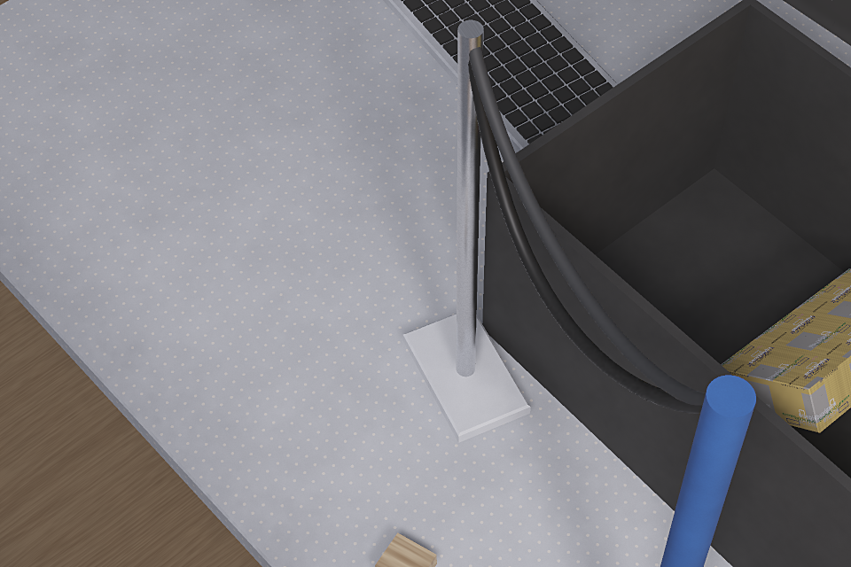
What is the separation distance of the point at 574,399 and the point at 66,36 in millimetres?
682

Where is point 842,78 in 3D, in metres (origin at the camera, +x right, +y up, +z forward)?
(0.343, 0.169, 1.250)

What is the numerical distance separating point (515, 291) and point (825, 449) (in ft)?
0.975

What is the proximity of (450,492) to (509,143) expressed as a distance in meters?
0.380

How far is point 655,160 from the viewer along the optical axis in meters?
1.365

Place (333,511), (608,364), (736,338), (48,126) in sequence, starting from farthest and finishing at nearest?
(48,126), (736,338), (333,511), (608,364)

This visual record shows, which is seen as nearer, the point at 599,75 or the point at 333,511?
the point at 333,511

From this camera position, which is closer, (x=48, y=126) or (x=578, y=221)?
(x=578, y=221)

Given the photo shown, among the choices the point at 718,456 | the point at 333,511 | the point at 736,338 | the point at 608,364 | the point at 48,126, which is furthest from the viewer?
the point at 48,126

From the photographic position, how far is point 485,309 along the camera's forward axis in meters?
1.338

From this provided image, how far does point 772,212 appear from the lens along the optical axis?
1431 mm

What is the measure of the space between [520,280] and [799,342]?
0.228m

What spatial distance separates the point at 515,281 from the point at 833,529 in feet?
1.095

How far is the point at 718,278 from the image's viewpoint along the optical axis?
1.392 m

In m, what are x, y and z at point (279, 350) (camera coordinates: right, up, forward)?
(-0.130, -0.060, 1.357)

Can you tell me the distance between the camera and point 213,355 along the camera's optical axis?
1.354 m

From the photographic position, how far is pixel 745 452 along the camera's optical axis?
1.106m

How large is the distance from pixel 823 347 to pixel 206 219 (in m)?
0.590

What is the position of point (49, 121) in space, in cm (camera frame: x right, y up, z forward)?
(-37.6, 16.2, 151.8)

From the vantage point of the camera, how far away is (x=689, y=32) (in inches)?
62.13

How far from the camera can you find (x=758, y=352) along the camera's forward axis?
3.967 ft

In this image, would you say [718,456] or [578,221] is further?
[578,221]

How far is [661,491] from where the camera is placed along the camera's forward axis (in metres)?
1.257
